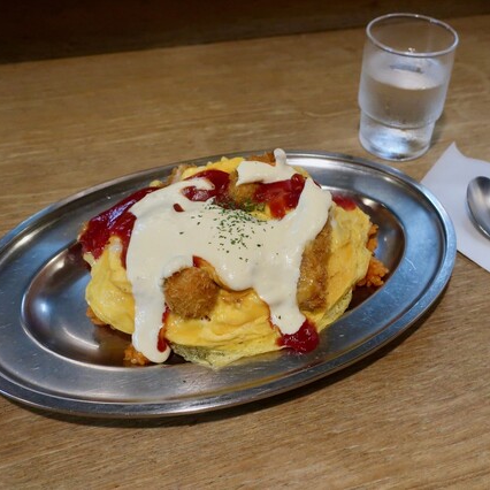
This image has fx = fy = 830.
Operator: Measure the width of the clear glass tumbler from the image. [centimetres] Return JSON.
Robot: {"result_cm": 6.4}
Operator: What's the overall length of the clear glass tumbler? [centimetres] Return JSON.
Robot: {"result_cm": 10.9}
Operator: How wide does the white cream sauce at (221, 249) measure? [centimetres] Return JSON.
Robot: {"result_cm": 11.8}
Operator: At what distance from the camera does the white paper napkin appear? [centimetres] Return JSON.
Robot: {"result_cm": 57.0}
